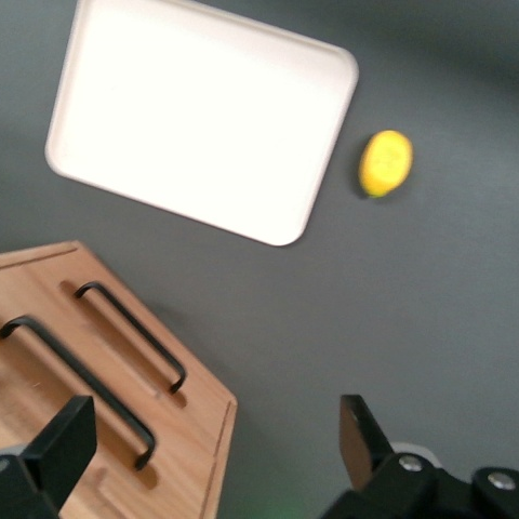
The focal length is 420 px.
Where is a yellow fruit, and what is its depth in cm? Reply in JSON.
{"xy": [387, 157], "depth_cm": 52.1}
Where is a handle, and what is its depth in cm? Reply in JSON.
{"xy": [26, 321], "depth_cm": 34.3}
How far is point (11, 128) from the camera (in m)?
0.60
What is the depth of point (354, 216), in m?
0.57
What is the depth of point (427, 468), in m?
0.09
